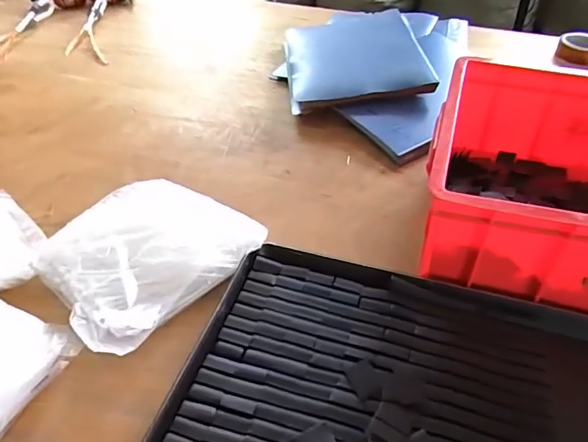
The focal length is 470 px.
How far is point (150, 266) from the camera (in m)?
0.497
